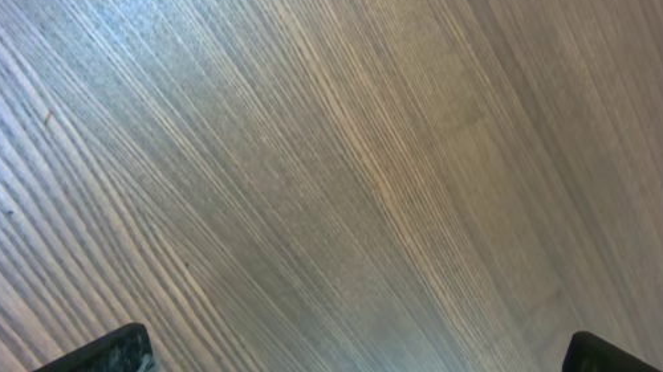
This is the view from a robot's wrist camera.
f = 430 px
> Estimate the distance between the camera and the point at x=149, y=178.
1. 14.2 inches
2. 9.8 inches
2. 9.8 inches
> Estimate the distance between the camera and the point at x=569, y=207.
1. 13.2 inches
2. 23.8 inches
1. 13.2 inches
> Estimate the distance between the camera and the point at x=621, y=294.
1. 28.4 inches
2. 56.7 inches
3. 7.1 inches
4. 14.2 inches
4. 14.2 inches
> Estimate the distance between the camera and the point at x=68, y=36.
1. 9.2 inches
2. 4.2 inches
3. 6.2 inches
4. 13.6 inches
1. 9.2 inches
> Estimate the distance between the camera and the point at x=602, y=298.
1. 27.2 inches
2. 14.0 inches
2. 14.0 inches
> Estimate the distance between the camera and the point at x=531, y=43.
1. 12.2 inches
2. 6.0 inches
1. 12.2 inches
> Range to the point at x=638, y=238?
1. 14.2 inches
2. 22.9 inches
1. 14.2 inches
